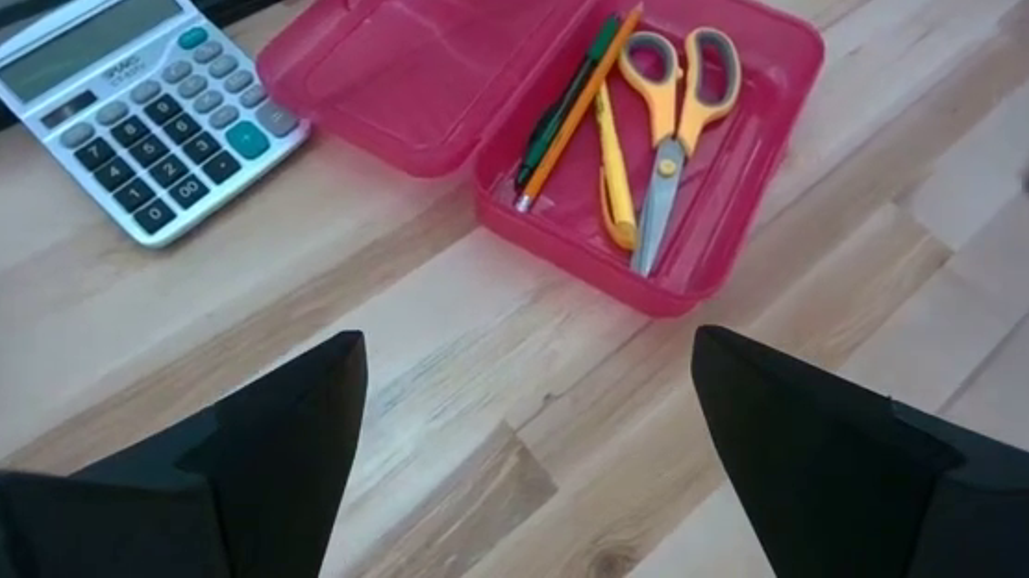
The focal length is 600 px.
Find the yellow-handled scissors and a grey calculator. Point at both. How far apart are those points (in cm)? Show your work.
Yellow-handled scissors: pixel (674, 139), depth ≈ 35.5 cm
Grey calculator: pixel (123, 76), depth ≈ 34.3 cm
Offset in the image plane ≈ 32.4 cm
Depth offset = 35.5 - 34.3 = 1.2 cm
Straight-line distance = √(offset in the image plane² + depth offset²) = √(32.4² + 1.2²) = 32.4 cm
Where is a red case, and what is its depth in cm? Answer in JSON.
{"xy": [426, 60], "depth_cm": 37.5}
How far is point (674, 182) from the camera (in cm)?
33.8
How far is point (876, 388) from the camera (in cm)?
29.7
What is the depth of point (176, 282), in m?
0.313
